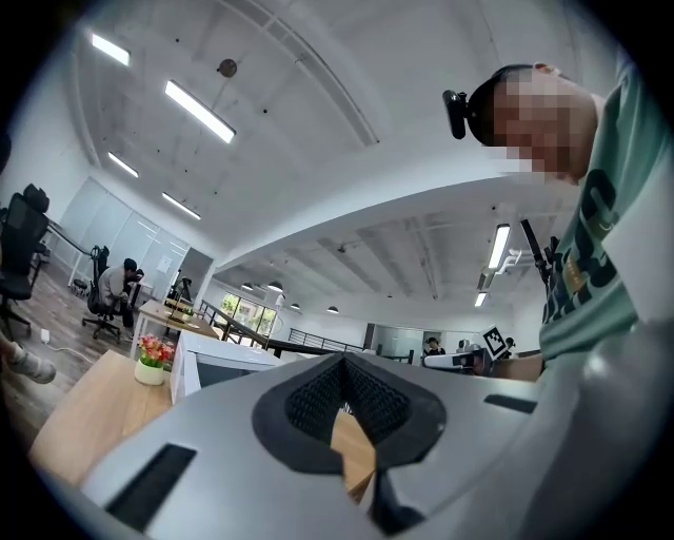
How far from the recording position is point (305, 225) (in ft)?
5.55

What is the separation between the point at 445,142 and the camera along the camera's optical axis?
1014mm

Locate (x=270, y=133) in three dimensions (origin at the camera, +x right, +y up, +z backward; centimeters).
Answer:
(-111.4, 226.2, -194.9)

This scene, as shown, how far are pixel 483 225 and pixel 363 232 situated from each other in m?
2.54

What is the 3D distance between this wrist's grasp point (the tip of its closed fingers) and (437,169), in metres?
1.36

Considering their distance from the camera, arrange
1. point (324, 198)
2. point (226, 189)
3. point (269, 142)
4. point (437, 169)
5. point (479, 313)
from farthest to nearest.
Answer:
point (479, 313)
point (226, 189)
point (269, 142)
point (324, 198)
point (437, 169)

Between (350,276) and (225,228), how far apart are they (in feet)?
16.19

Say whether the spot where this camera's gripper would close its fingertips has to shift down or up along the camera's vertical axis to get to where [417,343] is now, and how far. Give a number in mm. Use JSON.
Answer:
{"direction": "down", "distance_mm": 2759}

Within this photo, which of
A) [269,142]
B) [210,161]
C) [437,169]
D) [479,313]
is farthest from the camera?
[479,313]

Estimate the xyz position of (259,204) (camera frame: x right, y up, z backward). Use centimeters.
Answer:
(-203.6, 178.7, -362.7)

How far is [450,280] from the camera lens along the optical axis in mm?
4360

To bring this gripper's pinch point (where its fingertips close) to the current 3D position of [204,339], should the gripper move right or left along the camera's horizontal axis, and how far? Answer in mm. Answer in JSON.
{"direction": "left", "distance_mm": 599}

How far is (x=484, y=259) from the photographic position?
9.996ft

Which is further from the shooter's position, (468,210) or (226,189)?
(226,189)

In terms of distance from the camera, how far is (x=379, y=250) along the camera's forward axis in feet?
14.08

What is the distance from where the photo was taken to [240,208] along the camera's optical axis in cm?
390.8

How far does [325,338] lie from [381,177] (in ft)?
22.09

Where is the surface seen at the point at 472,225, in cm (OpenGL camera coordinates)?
(247.5, 91.5, -240.5)

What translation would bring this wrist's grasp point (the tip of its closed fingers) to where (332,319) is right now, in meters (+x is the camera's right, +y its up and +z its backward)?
(-0.343, -2.007, -7.038)

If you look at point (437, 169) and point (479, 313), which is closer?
point (437, 169)

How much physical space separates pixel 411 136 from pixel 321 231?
1514 mm

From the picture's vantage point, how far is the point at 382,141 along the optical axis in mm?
1702

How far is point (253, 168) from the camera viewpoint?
8.669 ft

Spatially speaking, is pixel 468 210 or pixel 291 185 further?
pixel 291 185

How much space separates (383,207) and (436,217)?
211.7cm

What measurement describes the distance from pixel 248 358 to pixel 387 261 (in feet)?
14.78

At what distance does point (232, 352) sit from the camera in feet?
1.77
